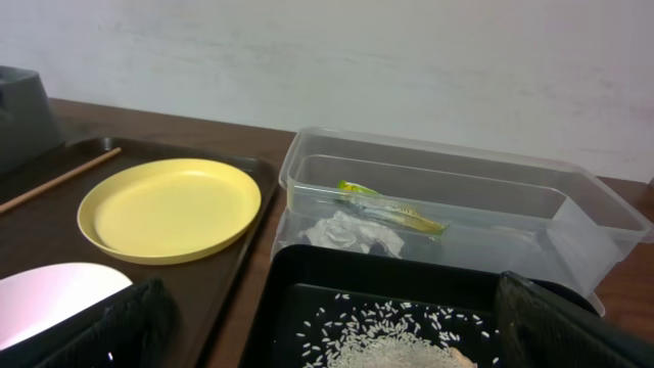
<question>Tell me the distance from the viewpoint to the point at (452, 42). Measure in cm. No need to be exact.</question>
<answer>50 cm</answer>
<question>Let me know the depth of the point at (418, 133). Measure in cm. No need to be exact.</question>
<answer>57 cm</answer>
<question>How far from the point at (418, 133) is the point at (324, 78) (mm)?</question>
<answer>186 mm</answer>
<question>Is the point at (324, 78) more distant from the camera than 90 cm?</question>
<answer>no</answer>
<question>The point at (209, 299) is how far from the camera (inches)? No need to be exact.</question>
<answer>11 in</answer>
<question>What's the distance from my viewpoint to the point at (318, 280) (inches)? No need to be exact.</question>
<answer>12 in</answer>
